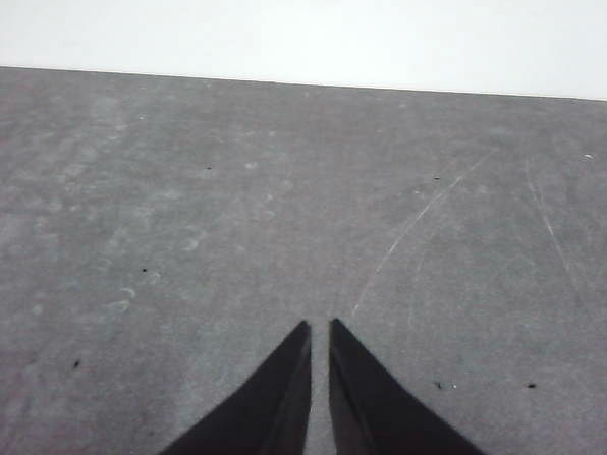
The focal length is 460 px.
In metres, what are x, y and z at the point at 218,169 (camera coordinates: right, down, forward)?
(-0.083, -0.057, 0.450)

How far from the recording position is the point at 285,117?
0.577 metres

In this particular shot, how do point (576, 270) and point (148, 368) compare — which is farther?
point (576, 270)

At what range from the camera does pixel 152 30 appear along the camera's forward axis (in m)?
0.638

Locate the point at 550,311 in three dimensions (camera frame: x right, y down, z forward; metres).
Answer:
(0.165, 0.057, 0.304)

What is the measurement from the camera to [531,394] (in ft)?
0.818

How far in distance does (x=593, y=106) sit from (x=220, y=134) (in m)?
0.562

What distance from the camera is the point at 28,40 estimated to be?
64.8cm

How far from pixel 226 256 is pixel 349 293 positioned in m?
0.095

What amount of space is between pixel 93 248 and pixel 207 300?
0.102m

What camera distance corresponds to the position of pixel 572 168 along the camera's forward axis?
0.495 meters

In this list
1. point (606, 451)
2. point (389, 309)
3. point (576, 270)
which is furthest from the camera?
point (576, 270)

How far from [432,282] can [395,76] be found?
0.439 meters

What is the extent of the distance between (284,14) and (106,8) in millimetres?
237

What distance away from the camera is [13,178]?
1.354 ft

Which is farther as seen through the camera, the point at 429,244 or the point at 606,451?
the point at 429,244

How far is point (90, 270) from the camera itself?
12.47 inches

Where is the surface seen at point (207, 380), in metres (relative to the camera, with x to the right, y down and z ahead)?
(-0.051, 0.082, 0.248)

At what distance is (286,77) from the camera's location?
0.675 meters

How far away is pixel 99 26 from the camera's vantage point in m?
0.637

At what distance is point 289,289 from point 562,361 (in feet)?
0.564

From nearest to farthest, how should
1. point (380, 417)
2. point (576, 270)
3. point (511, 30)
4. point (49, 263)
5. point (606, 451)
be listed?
point (380, 417) < point (606, 451) < point (49, 263) < point (576, 270) < point (511, 30)

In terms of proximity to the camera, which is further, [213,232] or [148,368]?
[213,232]
